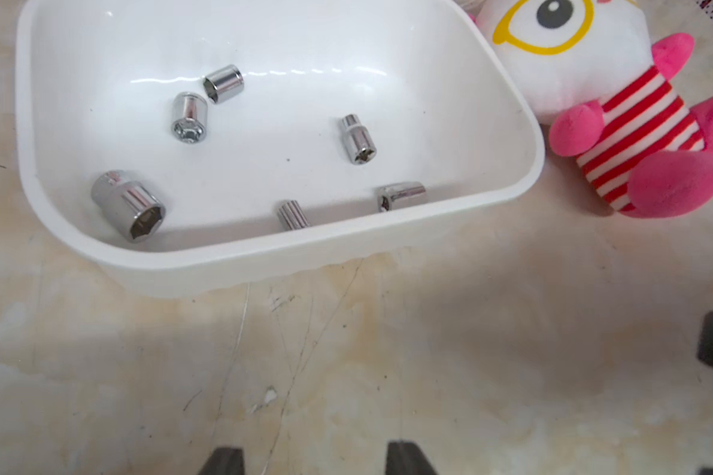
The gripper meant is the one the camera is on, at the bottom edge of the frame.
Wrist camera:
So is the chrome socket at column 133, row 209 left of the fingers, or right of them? Left
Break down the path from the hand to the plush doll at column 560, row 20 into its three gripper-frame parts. 0.161 m to the right; 0.087 m up; 0.232 m forward
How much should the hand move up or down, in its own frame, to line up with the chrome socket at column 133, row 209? 0.012 m up
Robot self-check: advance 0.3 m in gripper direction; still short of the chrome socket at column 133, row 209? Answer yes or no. No
